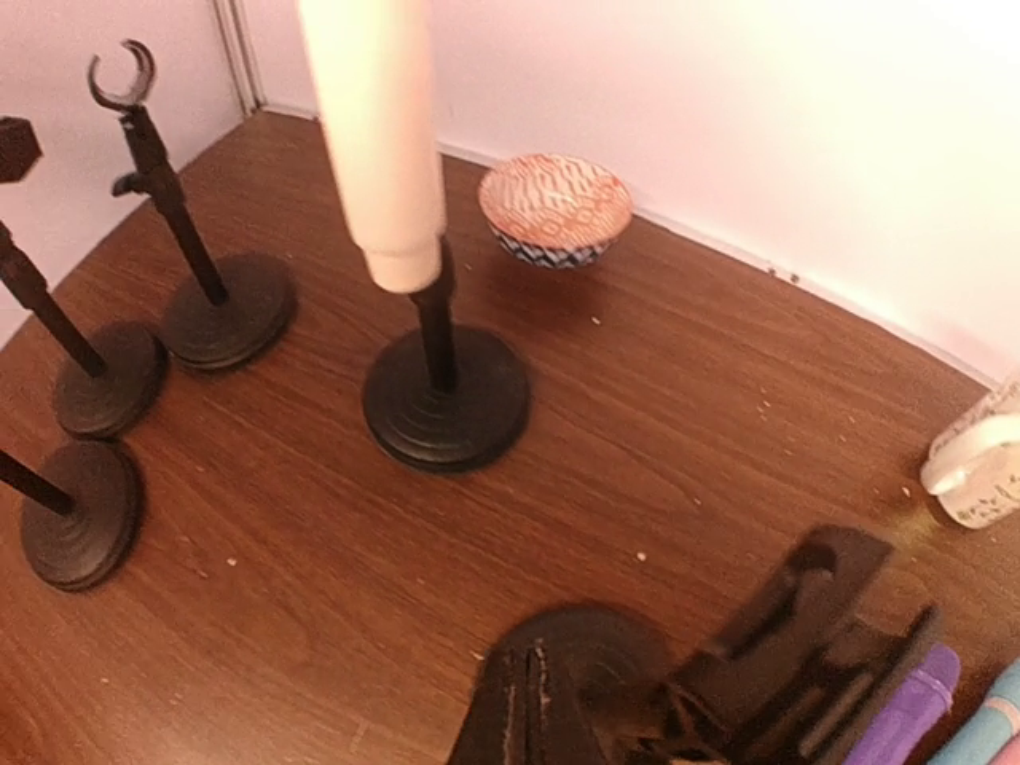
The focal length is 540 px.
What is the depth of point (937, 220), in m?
0.351
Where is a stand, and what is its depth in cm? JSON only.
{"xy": [448, 394], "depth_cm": 34.1}
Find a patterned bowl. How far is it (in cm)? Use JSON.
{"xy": [558, 207], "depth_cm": 44.9}
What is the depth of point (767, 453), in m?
0.349
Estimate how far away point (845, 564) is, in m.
0.084
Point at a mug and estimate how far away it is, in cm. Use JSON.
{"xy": [972, 469], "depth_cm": 28.5}
